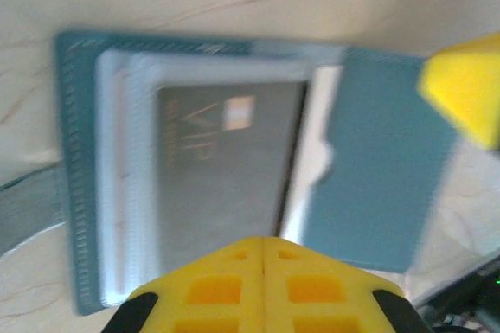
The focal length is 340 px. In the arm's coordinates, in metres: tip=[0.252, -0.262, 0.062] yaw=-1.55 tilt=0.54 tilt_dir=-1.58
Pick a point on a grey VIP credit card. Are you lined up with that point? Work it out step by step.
Grey VIP credit card: at (226, 168)
Going straight down, the gripper lands at: (207, 183)
Offset right in the picture ≈ 0.008 m
Offset up in the picture ≈ 0.004 m
Picture right, in the arm's axes = (cos(yaw), sin(yaw)) = (cos(-1.55), sin(-1.55)) = (0.021, -1.000)
Picture up, in the arm's axes = (-sin(yaw), cos(yaw)) = (1.000, 0.021)
Move = offset right × picture right + offset up × picture up = 0.008 × (0.021, -1.000) + 0.004 × (1.000, 0.021) = (0.004, -0.008) m
Goal = tip + move = (0.252, -0.262) + (0.004, -0.008) = (0.256, -0.270) m
Length of the move = √(0.004² + (-0.008)²) = 0.009 m
Lined up (within 0.02 m)? 0.009 < 0.02, so yes
